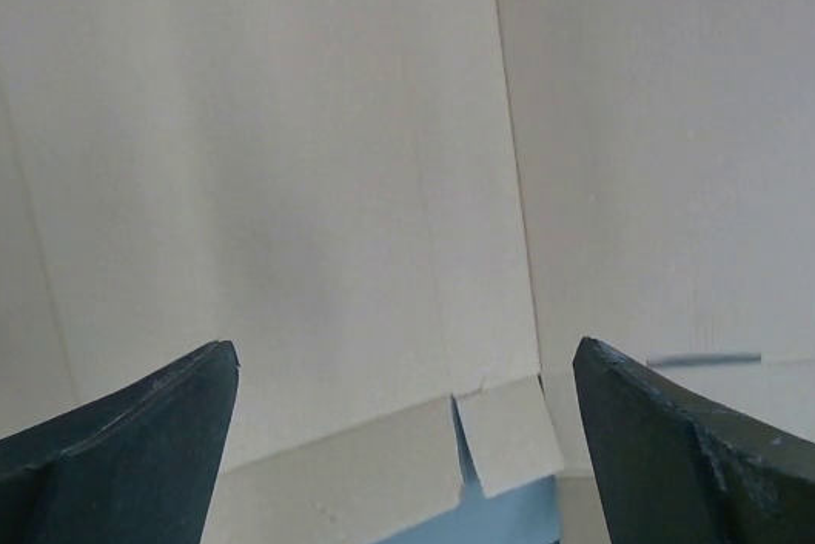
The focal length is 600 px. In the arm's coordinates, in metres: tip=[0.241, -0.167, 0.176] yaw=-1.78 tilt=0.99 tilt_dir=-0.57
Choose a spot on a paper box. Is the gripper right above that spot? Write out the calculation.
Paper box: at (251, 184)
Where the gripper would land: (249, 326)
Offset right in the image: about 0.000 m
Offset up in the image: about 0.068 m
Image right, in the arm's axes = (cos(yaw), sin(yaw)) = (cos(-1.78), sin(-1.78)) = (-0.208, -0.978)
Image up, in the arm's axes = (-sin(yaw), cos(yaw)) = (0.978, -0.208)
Move = offset right * image right + offset up * image up = 0.000 * (-0.208, -0.978) + 0.068 * (0.978, -0.208) = (0.067, -0.014) m
Goal = tip + move = (0.241, -0.167) + (0.067, -0.014) = (0.308, -0.181) m
Distance to move = sqrt(0.067^2 + (-0.014)^2) = 0.068 m
Lined up (within 0.02 m)? 0.068 >= 0.02, so no
